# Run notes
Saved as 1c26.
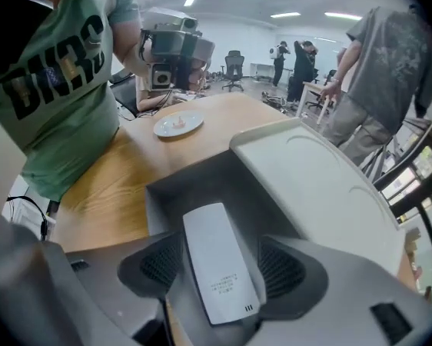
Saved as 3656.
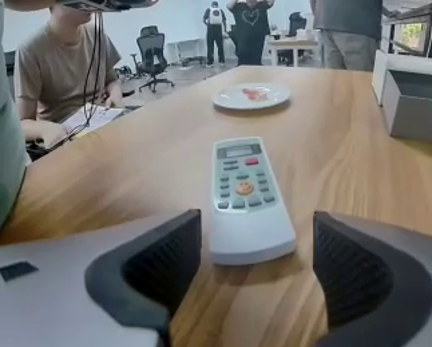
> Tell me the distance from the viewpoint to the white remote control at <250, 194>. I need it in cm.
16.9 centimeters.
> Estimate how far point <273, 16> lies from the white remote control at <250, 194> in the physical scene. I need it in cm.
571.3 centimeters.
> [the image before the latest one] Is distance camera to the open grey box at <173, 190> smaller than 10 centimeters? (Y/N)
N.
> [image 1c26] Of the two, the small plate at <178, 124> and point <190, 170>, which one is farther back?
The small plate at <178, 124>.
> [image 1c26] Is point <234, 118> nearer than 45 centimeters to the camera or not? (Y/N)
Y.
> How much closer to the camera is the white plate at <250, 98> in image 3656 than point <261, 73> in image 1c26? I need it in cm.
382.5 centimeters.
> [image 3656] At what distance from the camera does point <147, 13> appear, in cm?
413.6 centimeters.
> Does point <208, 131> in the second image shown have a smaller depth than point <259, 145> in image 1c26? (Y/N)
N.
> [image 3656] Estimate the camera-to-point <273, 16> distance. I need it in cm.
399.2 centimeters.
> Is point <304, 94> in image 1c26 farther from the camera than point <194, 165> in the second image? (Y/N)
Y.
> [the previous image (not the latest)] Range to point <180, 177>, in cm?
15.1 centimeters.
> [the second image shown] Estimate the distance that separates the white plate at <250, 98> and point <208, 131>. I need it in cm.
12.2 centimeters.
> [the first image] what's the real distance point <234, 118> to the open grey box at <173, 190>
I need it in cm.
28.2 centimeters.
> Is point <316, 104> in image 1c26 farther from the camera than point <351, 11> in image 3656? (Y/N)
Y.
